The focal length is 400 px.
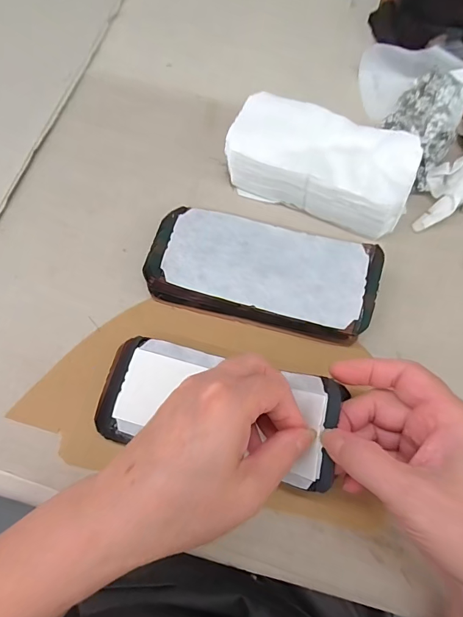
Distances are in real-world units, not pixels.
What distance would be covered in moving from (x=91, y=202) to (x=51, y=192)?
0.119 ft

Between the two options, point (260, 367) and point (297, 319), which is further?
point (297, 319)

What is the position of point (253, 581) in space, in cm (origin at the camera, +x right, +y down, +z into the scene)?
(1.9, 24.8, 33.8)

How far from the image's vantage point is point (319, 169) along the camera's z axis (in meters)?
0.321

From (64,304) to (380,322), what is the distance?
0.822 ft

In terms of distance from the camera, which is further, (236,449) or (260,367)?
(260,367)

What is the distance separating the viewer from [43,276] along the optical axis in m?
0.318

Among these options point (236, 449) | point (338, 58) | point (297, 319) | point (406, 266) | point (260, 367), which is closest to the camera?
point (236, 449)

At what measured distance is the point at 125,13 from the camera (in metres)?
0.436

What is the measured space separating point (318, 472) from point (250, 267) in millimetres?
153

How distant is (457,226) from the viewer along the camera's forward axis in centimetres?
35.0

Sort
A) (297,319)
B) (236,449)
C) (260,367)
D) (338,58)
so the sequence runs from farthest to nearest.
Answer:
(338,58) → (297,319) → (260,367) → (236,449)

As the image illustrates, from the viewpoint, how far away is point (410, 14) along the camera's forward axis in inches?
15.48

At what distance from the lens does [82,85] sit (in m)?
0.395

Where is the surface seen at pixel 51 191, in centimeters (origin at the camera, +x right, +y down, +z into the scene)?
(-16.0, -10.0, 35.2)

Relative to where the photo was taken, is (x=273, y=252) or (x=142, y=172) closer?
(x=273, y=252)

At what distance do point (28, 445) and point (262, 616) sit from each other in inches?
9.43

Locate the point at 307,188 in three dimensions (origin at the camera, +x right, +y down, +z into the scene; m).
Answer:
(0.058, -0.092, 0.330)

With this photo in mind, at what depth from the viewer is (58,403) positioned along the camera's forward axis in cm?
27.8

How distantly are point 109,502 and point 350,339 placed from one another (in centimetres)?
21.4

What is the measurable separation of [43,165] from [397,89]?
1.092ft

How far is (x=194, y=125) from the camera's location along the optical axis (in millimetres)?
380

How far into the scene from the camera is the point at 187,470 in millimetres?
169
